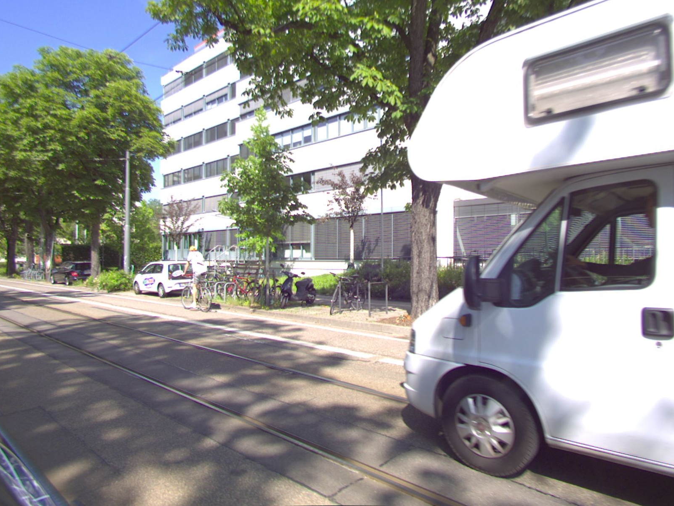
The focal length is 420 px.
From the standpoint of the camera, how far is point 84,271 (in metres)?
25.6

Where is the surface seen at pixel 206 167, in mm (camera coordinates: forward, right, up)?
(39269, -12222, 7733)

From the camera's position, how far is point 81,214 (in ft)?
82.8

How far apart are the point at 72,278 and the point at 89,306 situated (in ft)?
45.1

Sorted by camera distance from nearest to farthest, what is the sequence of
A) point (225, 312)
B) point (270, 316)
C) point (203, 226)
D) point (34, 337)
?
point (34, 337)
point (270, 316)
point (225, 312)
point (203, 226)

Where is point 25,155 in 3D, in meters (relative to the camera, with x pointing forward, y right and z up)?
(19.98, -14.79, 4.47)

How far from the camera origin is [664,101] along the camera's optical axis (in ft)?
7.05

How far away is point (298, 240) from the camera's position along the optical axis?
93.0ft

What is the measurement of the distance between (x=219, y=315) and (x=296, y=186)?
14.7ft

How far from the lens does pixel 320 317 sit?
11193mm

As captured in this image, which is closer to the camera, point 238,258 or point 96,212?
point 96,212

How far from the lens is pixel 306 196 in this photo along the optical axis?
14.0 metres

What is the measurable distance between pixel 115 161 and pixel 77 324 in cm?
1784

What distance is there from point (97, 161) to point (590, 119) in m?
23.9

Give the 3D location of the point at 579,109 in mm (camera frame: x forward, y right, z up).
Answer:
(2421, 1399, 808)

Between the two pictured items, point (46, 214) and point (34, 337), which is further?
point (46, 214)

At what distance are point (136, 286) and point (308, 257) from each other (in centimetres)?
1149

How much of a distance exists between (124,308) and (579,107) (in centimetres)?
1416

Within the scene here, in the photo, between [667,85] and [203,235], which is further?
[203,235]

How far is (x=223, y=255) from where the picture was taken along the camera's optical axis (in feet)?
121

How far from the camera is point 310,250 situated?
27.5 metres

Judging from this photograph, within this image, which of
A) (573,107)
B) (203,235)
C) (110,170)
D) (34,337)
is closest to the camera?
(573,107)

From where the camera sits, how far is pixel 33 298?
16810 mm
